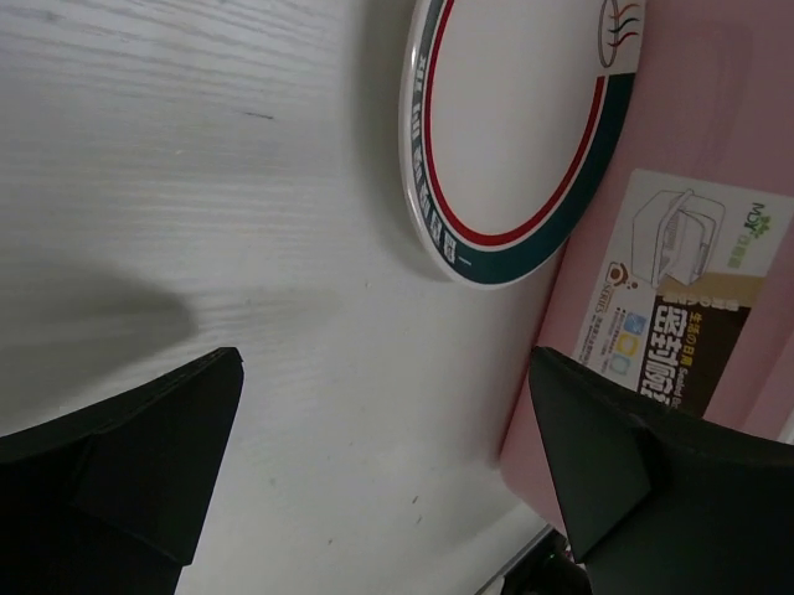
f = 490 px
- the label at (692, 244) sideways correction: Right 0.160 m
- the plate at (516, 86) sideways correction: Right 0.057 m
- the plate forward offset from fingertips along the approach axis: 0.124 m
